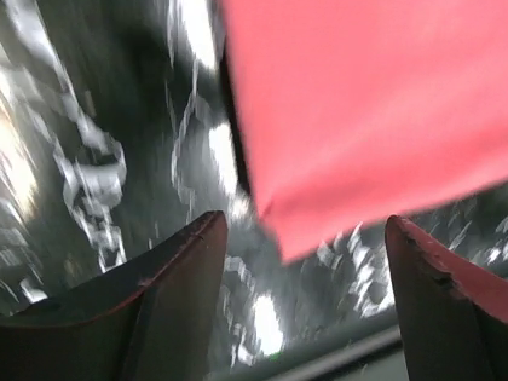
Operator: How much left-right adjustment before the fingers are lined up with the pink cloth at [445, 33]?
(A) left: 6.7 cm (B) right: 6.7 cm
Robot: B
Operator: Depth reading at the pink cloth?
(A) 23.1 cm (B) 35.4 cm (C) 15.1 cm (D) 54.3 cm
Robot: A
